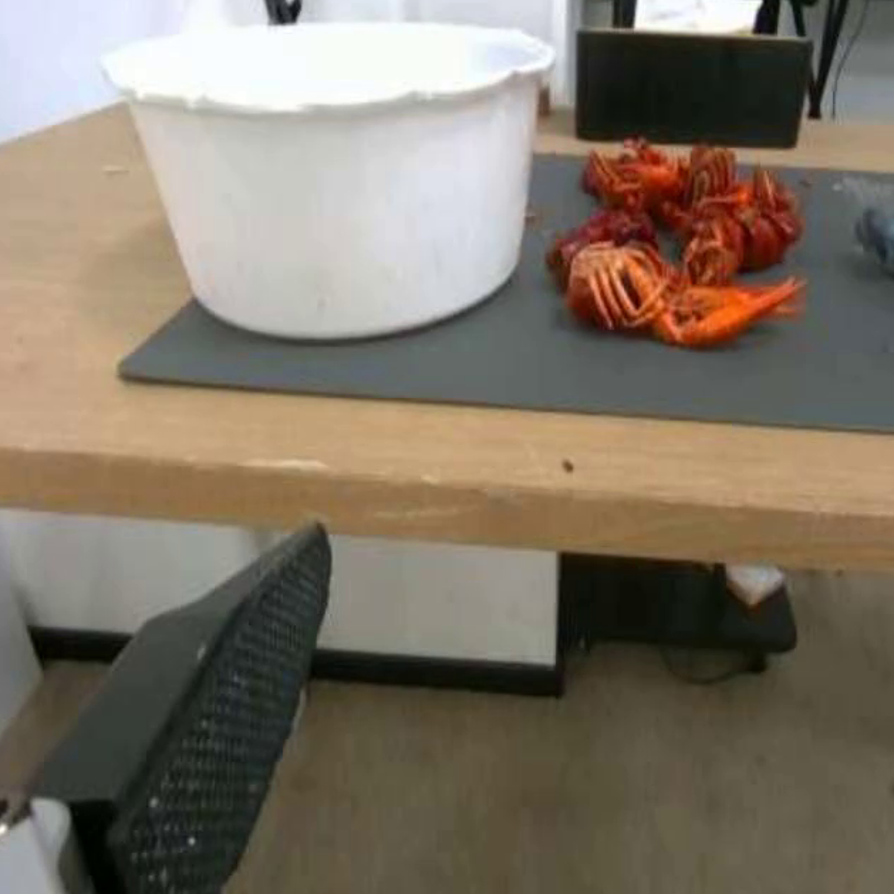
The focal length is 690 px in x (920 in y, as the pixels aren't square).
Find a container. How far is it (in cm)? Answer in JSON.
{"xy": [340, 165], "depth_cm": 30.5}
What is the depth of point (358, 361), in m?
0.343
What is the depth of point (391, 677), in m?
1.233
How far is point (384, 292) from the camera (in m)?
0.341
